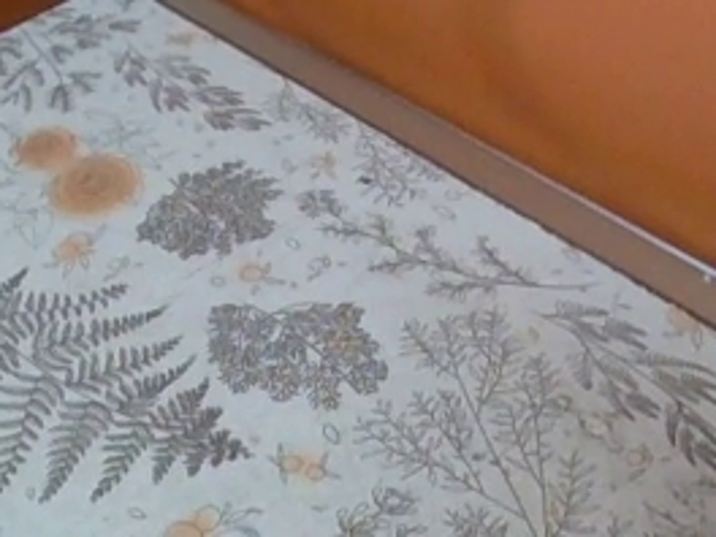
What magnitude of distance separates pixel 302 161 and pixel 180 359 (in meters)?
0.123

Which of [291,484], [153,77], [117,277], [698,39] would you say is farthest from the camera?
[153,77]

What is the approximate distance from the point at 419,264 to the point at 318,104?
12.0cm

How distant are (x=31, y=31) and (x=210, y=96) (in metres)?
0.126

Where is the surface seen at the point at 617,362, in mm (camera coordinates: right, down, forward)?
(92, 33, 376)

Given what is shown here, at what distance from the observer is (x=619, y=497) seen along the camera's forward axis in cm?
33.4

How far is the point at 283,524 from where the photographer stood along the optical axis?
334 mm

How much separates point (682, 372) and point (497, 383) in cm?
6.4

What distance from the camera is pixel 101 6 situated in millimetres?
584

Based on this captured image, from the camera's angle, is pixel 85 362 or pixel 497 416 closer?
pixel 497 416

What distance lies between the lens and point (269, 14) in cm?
59.3

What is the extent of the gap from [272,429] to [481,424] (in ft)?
0.236

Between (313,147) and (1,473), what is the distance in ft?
0.664

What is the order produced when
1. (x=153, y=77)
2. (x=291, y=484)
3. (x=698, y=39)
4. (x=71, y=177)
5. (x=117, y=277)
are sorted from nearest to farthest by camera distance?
(x=291, y=484)
(x=698, y=39)
(x=117, y=277)
(x=71, y=177)
(x=153, y=77)

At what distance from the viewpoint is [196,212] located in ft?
1.479

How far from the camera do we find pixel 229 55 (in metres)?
0.538

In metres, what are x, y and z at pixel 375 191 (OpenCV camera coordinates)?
(0.007, -0.032, 0.454)

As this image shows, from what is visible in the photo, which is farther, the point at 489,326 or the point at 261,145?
the point at 261,145

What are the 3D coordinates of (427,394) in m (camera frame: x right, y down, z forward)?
(0.024, 0.045, 0.371)

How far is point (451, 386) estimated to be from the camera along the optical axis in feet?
1.220

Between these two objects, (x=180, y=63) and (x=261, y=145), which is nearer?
(x=261, y=145)

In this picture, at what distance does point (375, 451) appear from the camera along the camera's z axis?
35.4 cm

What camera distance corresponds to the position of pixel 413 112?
51.0cm
